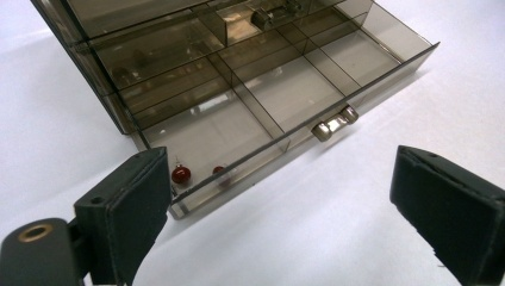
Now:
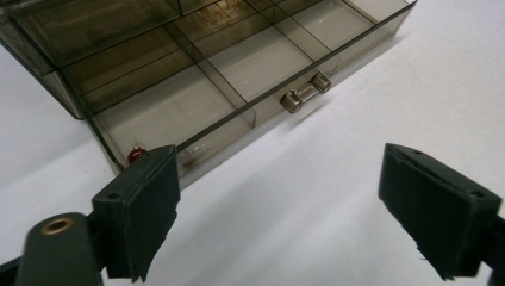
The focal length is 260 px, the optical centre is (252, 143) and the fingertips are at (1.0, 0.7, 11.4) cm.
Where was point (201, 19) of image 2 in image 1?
[241, 48]
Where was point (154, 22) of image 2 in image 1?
[200, 52]
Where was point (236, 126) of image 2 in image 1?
[270, 151]
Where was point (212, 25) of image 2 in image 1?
[250, 54]
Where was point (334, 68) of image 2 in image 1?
[359, 100]
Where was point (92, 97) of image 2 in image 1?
[140, 115]
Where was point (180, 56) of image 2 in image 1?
[218, 81]
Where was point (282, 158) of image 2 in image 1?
[311, 182]
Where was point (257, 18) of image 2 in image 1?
[291, 49]
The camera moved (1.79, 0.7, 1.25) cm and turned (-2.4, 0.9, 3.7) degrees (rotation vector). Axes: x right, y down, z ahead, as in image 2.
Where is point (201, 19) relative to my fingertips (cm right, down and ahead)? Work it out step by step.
Match in image 1: (241, 48)
Lens distortion: small
Without the rotation = (241, 48) rotated by (2.4, -0.9, -3.7) degrees = (230, 36)
Disparity in x = 230 − 201 = 29 px
Pixels from centre = 230 − 252 = -22 px
Depth = (focal length × move right − pixels from centre × move ahead) / disparity = (260 × 1.79 − (-22) × 1.25) / 29 = (465.4 − (-27.5)) / 29 = 492.9 / 29 = 17.0 cm
Right of the camera = (x − centre x) × depth / focal length = (201 − 252) × 17.0 / 260 = -3.3 cm
Down from the camera = (y − centre y) × depth / focal length = (19 − 143) × 17.0 / 260 = -8.1 cm
Offset = (right, down, depth) − fingertips = (-3.3, -8.1, 17.0) − (1.0, 0.7, 11.4) = (-4.3, -8.8, 5.6) cm
Between the fingers? no
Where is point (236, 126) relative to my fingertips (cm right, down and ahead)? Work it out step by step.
Match in image 1: (270, 151)
Lens distortion: small
Without the rotation = (270, 151) rotated by (2.4, -0.9, -3.7) degrees = (266, 139)
Disparity in x = 266 − 236 = 30 px
Pixels from centre = 266 − 252 = 14 px
Depth = (focal length × move right − pixels from centre × move ahead) / disparity = (260 × 1.79 − 14 × 1.25) / 30 = (465.4 − 17.5) / 30 = 447.9 / 30 = 14.9 cm
Right of the camera = (x − centre x) × depth / focal length = (236 − 252) × 14.9 / 260 = -0.9 cm
Down from the camera = (y − centre y) × depth / focal length = (126 − 143) × 14.9 / 260 = -1.0 cm
Offset = (right, down, depth) − fingertips = (-0.9, -1.0, 14.9) − (1.0, 0.7, 11.4) = (-1.9, -1.7, 3.5) cm
Between the fingers? no
